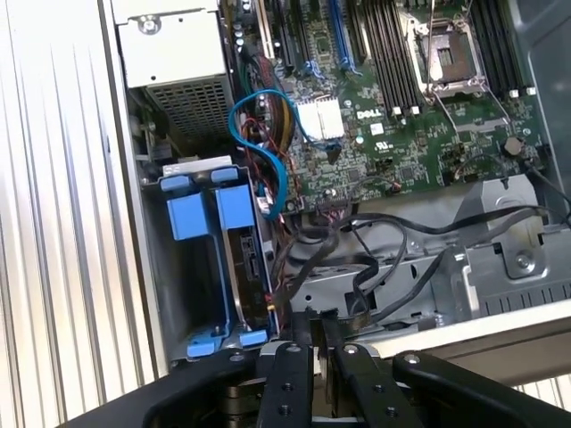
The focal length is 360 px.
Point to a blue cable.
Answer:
(266, 153)

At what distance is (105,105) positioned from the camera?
38.3 cm

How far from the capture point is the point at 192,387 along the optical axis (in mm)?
86

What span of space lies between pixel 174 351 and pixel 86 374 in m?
0.201

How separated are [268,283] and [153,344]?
0.077 m

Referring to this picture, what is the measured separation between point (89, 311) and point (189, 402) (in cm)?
32.7

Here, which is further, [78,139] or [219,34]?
[78,139]

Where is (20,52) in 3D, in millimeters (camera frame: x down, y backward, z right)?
(-182, -381, -287)

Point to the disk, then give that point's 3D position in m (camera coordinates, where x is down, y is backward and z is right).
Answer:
(245,267), at (0.031, -0.226, -0.025)

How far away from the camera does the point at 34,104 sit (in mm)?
375

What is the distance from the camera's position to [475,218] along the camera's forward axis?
11.87 inches

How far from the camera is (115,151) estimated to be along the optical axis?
1.245 feet

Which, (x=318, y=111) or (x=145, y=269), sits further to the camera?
(x=318, y=111)

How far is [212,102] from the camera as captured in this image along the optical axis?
0.259m

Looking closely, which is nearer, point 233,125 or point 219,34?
point 219,34

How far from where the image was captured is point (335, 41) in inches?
15.19

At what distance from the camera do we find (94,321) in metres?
0.356

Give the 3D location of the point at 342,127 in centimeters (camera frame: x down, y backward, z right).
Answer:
(-9.6, -37.3, 6.0)

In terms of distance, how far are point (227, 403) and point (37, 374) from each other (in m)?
0.358
